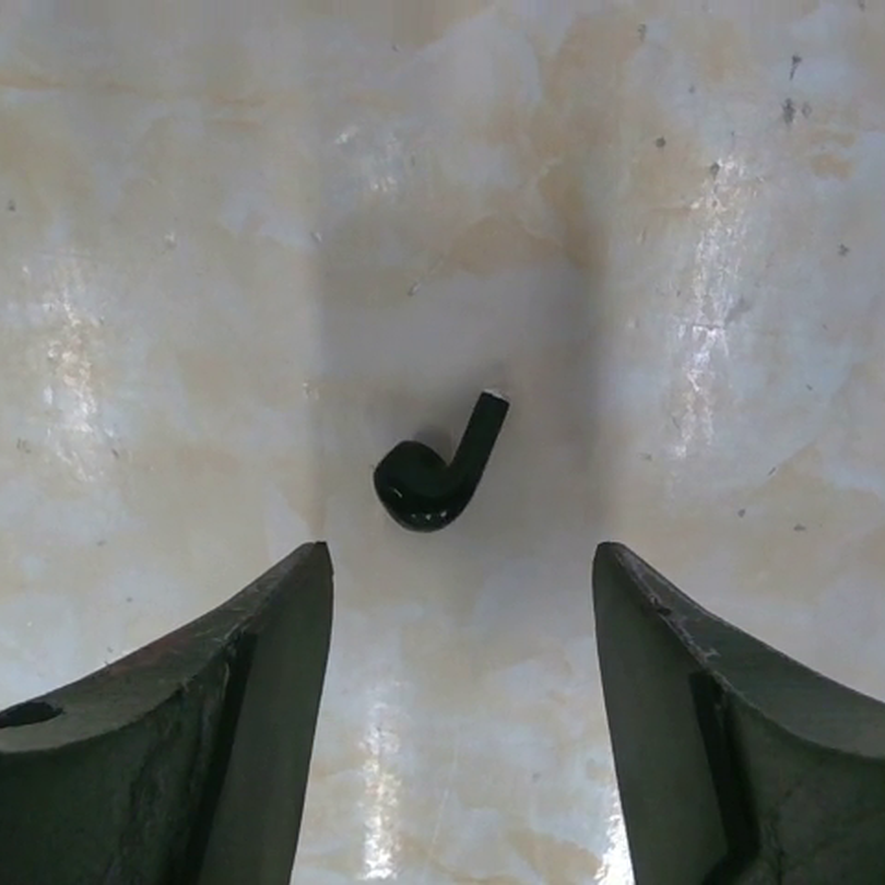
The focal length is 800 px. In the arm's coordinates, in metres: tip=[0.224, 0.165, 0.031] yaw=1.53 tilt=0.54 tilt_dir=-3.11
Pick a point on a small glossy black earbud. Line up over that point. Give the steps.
Small glossy black earbud: at (426, 487)
Where the gripper would land: (467, 516)
Gap right in the image ≈ -0.007 m
Gap up in the image ≈ 0.009 m
Image right, in the arm's axes = (cos(yaw), sin(yaw)) = (cos(1.53), sin(1.53)) = (0.041, 0.999)
Image up, in the arm's axes = (-sin(yaw), cos(yaw)) = (-0.999, 0.041)
Move = gap right · image right + gap up · image up = -0.007 · (0.041, 0.999) + 0.009 · (-0.999, 0.041) = (-0.009, -0.007) m
Goal = tip + move = (0.224, 0.165) + (-0.009, -0.007) = (0.215, 0.158) m
Length of the move = √((-0.009)² + (-0.007)²) = 0.011 m
Lined up to begin with (within 0.02 m)? 0.011 < 0.02, so yes
